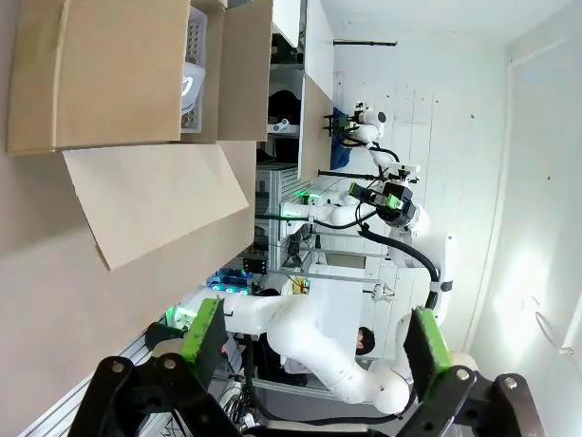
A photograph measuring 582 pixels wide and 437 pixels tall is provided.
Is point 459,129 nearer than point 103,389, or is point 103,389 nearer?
point 103,389

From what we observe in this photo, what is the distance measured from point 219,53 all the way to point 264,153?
2416 millimetres

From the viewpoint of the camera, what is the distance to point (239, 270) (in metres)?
2.265

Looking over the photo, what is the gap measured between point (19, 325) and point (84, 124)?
262mm

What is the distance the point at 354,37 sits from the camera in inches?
107.51

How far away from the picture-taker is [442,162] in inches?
117.18

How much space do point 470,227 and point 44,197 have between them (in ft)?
10.999

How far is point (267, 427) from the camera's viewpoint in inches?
3.19

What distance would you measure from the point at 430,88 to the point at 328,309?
2.181m

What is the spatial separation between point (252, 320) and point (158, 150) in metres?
0.582

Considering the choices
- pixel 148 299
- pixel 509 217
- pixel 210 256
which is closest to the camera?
pixel 148 299

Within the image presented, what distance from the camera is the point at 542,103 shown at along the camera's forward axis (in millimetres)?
2070

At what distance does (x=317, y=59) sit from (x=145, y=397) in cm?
218.3

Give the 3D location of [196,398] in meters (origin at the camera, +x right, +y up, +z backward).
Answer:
(-0.026, -0.049, -0.083)

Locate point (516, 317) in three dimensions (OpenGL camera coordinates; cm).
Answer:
(189.7, -82.4, -237.6)

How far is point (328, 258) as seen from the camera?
2778 mm

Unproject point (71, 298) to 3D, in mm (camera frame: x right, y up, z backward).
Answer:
(-306, -110, -405)

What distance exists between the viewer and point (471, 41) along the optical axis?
8.431 ft

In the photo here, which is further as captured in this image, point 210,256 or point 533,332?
point 533,332

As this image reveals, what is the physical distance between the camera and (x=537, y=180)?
221.1 cm

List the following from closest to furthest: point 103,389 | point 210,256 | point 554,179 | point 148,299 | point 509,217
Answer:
1. point 103,389
2. point 148,299
3. point 210,256
4. point 554,179
5. point 509,217

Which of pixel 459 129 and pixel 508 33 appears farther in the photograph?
pixel 459 129

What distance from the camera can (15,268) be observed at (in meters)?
0.310
